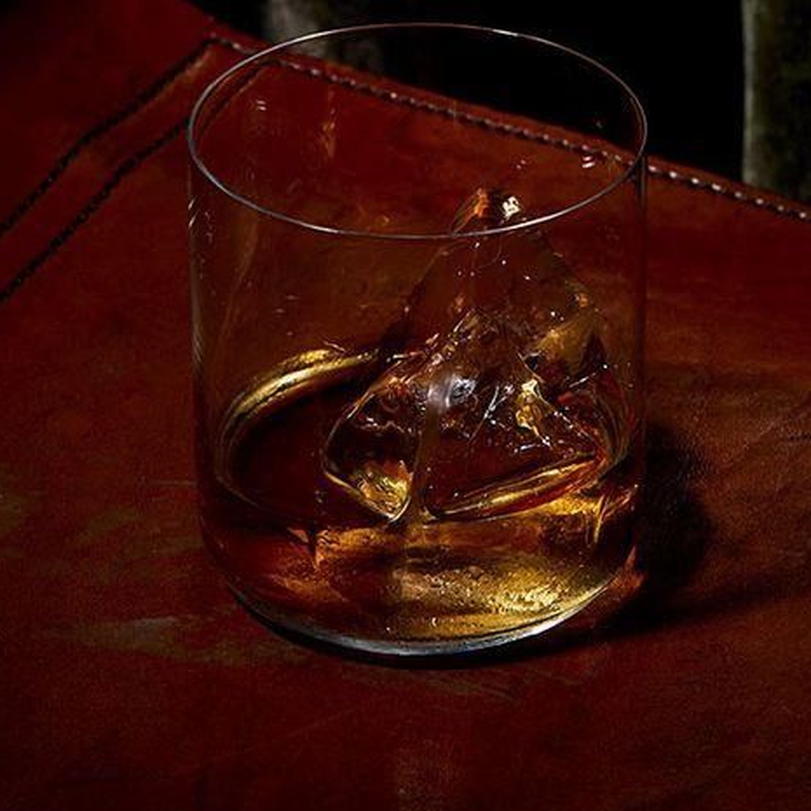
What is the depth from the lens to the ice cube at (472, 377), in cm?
56.3
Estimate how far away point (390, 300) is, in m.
0.563
